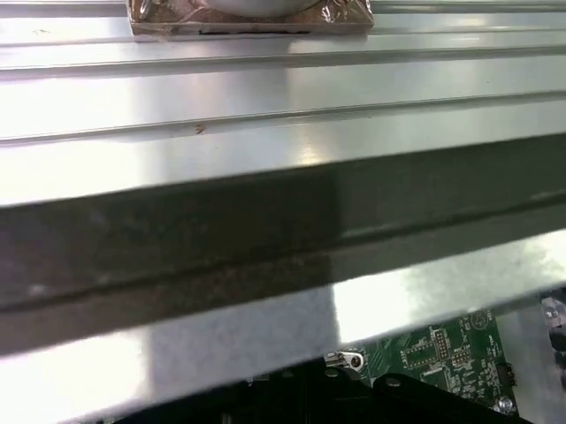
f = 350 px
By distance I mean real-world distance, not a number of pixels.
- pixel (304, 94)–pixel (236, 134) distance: 5.4 cm
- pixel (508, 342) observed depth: 22.8 cm
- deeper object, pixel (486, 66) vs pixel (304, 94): Pixel (486, 66)
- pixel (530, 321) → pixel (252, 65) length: 25.2 cm
